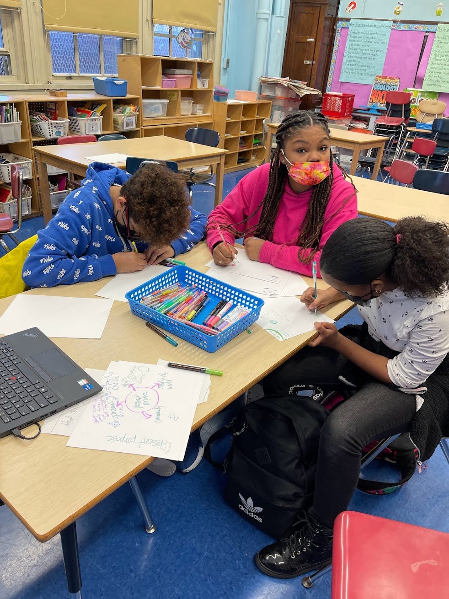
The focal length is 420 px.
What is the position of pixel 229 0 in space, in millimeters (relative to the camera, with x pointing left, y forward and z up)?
(-69, 6066, 4285)

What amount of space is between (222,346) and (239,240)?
2.07 metres

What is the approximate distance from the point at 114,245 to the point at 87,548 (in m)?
1.05

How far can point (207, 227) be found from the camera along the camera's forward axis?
72.2 inches

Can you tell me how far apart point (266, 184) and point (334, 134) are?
3520 mm

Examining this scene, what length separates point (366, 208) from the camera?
2543 mm

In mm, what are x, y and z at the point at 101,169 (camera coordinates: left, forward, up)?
(523, 1804, 553)

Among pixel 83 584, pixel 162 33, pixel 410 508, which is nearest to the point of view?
pixel 83 584

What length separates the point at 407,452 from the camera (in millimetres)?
1739

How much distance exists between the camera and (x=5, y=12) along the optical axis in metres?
3.82

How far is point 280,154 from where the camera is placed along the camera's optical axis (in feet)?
5.65

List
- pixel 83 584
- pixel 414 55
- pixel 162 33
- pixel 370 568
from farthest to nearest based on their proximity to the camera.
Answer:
pixel 414 55 > pixel 162 33 > pixel 83 584 > pixel 370 568

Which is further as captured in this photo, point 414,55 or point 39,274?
point 414,55

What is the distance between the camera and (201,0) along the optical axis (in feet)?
17.8

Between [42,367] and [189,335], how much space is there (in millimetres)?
372

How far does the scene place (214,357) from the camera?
3.66ft

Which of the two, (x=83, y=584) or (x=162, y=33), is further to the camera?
(x=162, y=33)

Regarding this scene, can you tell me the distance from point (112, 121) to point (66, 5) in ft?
3.57

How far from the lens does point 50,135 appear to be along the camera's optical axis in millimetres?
3936

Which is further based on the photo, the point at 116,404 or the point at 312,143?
the point at 312,143

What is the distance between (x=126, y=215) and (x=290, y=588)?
132 centimetres

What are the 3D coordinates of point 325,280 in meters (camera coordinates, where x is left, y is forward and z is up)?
(-0.29, 1.21, 0.05)

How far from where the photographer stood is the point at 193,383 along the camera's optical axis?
3.34ft
